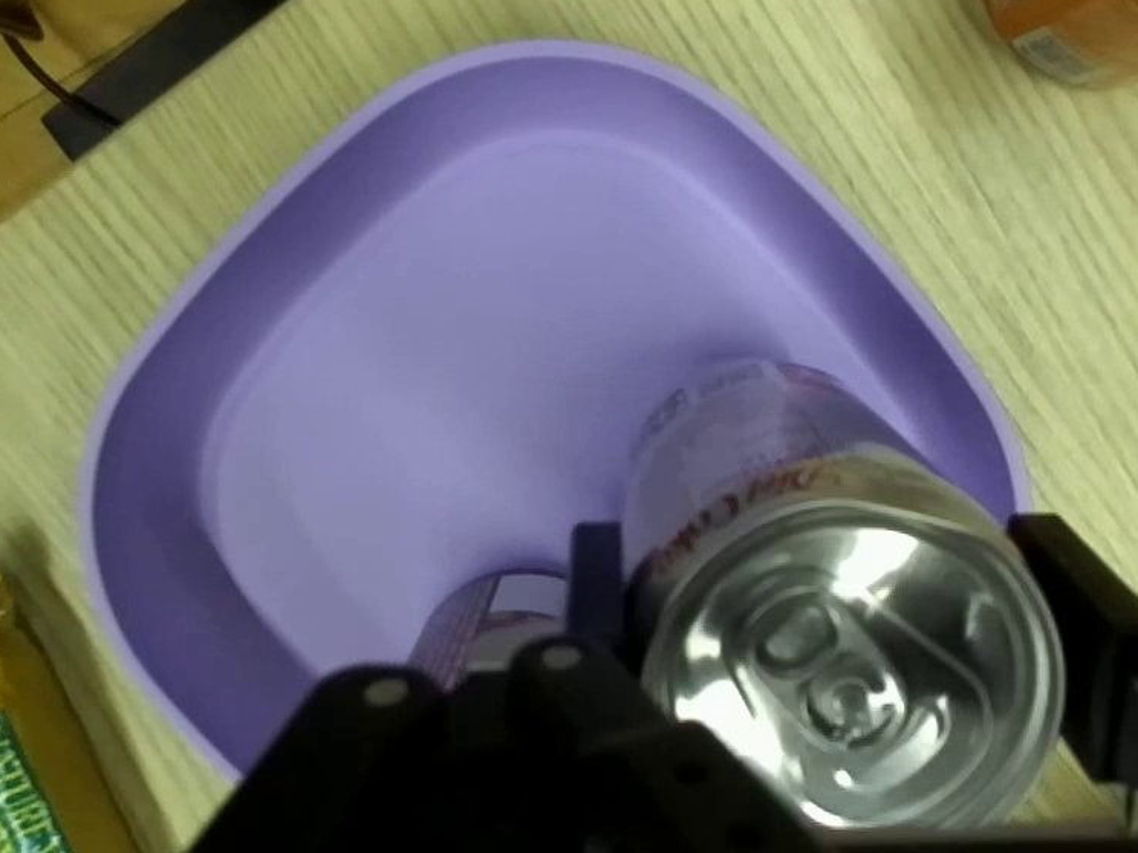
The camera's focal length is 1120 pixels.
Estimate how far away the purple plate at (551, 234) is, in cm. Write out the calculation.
Actual size: about 17.6 cm
Edge pixels: (80, 504), (869, 239)
Apparent size = sqrt((869 - 80)^2 + (504 - 239)^2) = 832 px
Depth = focal length * actual size / apparent size = 1120 * 17.6 / 832 = 23.7 cm
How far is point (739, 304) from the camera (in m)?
0.26
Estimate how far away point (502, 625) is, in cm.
22.8
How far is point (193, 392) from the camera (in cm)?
25.6
